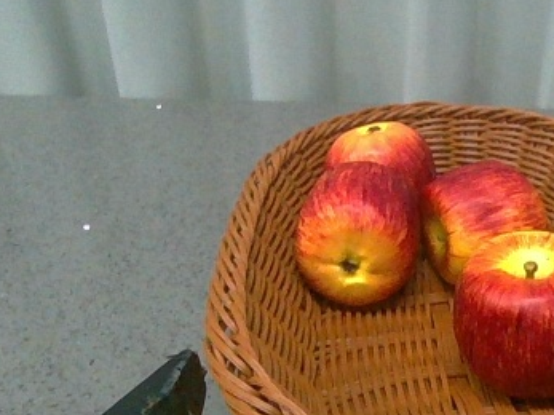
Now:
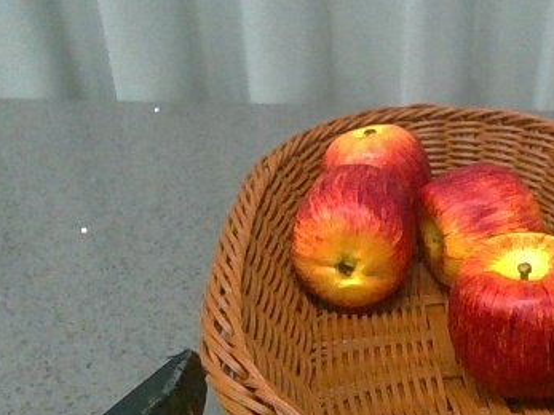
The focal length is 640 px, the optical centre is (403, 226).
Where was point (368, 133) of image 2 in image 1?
[372, 130]
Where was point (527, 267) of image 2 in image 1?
[533, 265]
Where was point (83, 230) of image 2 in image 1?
[86, 227]
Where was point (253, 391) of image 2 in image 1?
[258, 390]
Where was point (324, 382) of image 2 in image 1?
[328, 380]
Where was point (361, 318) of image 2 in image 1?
[365, 316]
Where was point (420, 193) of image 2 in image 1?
[425, 191]
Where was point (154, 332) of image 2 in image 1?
[156, 330]
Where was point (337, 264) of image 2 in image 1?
[341, 262]
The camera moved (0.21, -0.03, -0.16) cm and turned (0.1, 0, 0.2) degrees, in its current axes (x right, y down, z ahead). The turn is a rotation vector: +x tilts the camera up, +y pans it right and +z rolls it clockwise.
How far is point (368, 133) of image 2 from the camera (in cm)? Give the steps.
In image 1: (372, 130)
Lens distortion: small
Without the rotation = (372, 130) rotated by (-0.1, 0, -0.2) degrees = (372, 131)
Parallax in x = 372 - 368 = 4 px, too small to triangulate
Depth by eye ≈ 38.1 cm
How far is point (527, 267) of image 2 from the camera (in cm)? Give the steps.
In image 1: (533, 265)
Lens distortion: small
Without the rotation = (533, 265) rotated by (-0.1, 0, -0.2) degrees = (533, 266)
Parallax in x = 533 - 527 = 6 px, too small to triangulate
Depth by eye ≈ 26.4 cm
